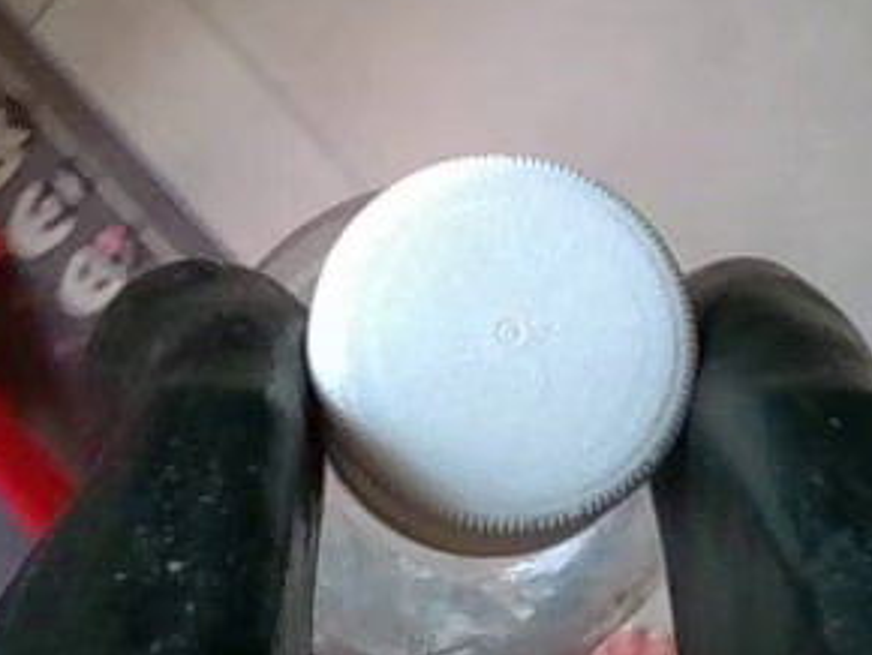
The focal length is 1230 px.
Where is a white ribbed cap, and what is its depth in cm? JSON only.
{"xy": [500, 319], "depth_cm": 8.5}
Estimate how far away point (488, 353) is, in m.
0.085
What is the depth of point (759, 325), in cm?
8.7
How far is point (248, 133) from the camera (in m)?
0.735
